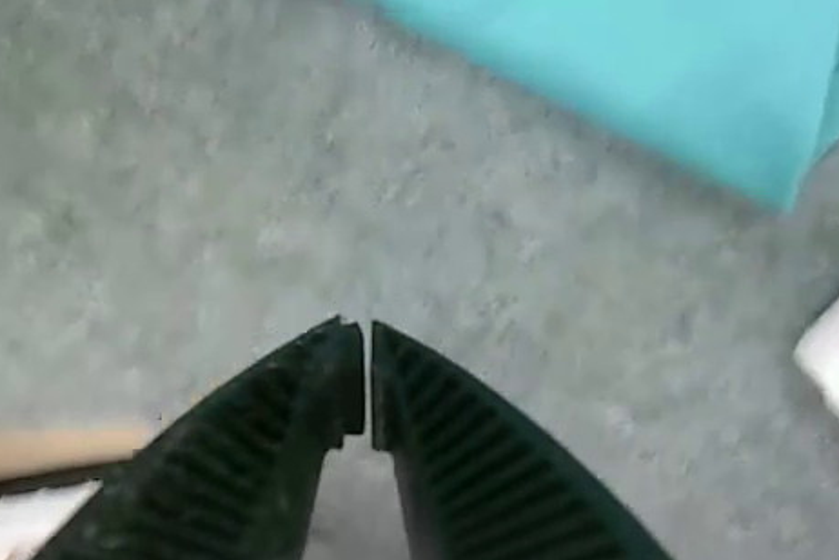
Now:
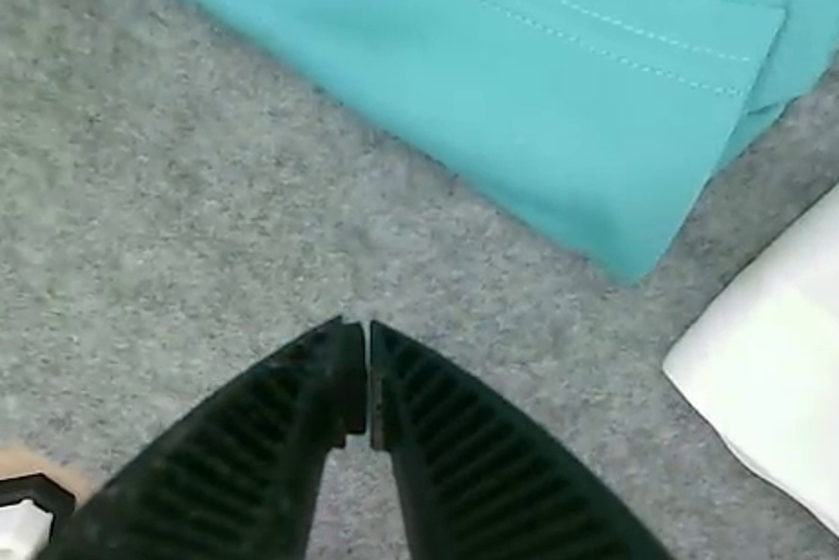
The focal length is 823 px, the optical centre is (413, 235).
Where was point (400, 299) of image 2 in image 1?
[531, 279]
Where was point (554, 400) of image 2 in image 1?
[673, 385]
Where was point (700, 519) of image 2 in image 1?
[803, 508]
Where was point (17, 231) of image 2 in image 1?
[155, 202]
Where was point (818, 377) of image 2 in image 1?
out of view
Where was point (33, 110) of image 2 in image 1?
[187, 79]
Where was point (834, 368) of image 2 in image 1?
out of view
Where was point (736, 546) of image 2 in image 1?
out of view
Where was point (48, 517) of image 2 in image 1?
hidden
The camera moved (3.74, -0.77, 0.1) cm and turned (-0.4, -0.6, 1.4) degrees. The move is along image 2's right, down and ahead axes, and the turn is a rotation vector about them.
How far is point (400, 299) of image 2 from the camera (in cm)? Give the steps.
Match in image 1: (531, 279)
Lens distortion: small
With the camera's turn undone = (531, 279) rotated by (0.4, 0.6, -1.4) degrees = (541, 270)
Disparity in x = 541 - 400 = 141 px
Pixels from centre = 541 - 413 = 128 px
Depth = (focal length × move right - pixels from centre × move ahead) / disparity = (823 × 3.74 - 128 × 0.1) / 141 = (3078.02 - 12.8) / 141 = 3065.22 / 141 = 21.7 cm
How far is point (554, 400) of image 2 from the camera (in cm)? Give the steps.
Match in image 1: (673, 385)
Lens distortion: small
With the camera's turn undone = (673, 385) rotated by (0.4, 0.6, -1.4) degrees = (686, 373)
Disparity in x = 686 - 554 = 132 px
Pixels from centre = 686 - 413 = 273 px
Depth = (focal length × move right - pixels from centre × move ahead) / disparity = (823 × 3.74 - 273 × 0.1) / 132 = (3078.02 - 27.3) / 132 = 3050.72 / 132 = 23.1 cm
